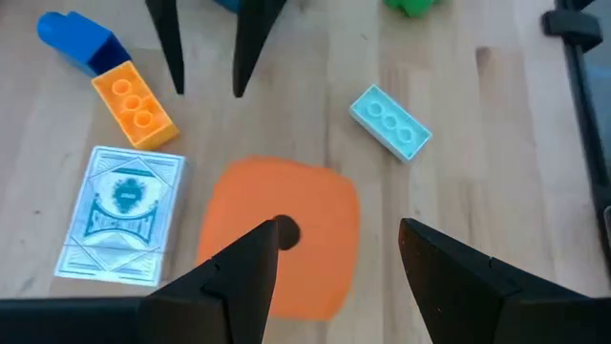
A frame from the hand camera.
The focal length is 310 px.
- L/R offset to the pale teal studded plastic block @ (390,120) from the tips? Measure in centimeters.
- right by 5.7 centimeters
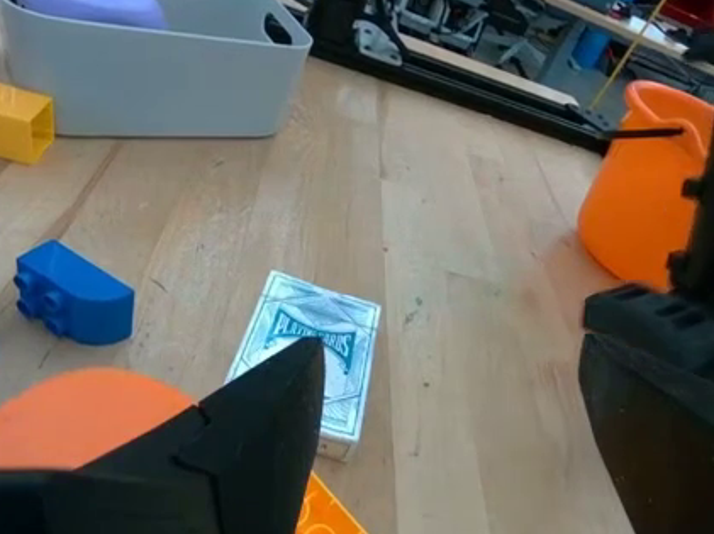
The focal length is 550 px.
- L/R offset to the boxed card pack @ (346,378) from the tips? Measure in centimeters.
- left by 3.6 centimeters
